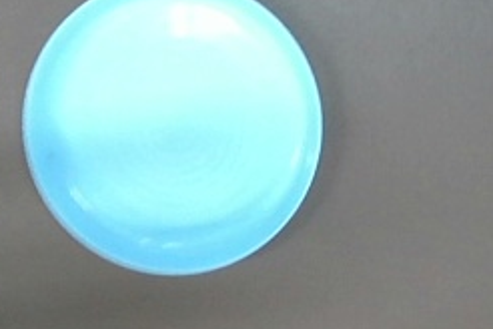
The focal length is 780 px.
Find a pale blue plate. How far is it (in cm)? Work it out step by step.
Position in the image: (171, 113)
Endpoints: (23, 125), (321, 125)
Apparent span = 321 - 23 = 298 px
Real span ≈ 18.9 cm
Depth = focal length · real span / apparent span = 780 · 18.9 / 298 = 49.5 cm
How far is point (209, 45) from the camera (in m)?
0.49
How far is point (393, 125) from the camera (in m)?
0.50
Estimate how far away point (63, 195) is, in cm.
50.7
